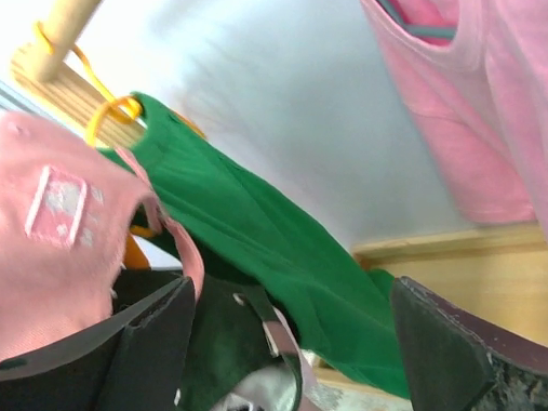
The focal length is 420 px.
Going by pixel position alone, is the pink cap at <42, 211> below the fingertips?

no

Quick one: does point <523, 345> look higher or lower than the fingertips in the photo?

lower

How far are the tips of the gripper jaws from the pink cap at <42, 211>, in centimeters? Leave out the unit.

10.0

